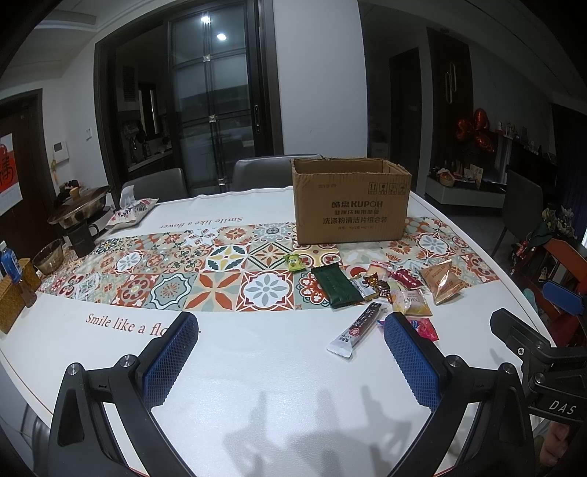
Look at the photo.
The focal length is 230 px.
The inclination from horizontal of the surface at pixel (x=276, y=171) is 60 deg.
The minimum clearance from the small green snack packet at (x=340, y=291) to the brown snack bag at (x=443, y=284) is 117 mm.
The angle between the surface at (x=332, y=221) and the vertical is 2 deg.
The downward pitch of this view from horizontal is 31 deg.
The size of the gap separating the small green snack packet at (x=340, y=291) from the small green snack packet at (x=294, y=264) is 20 mm.
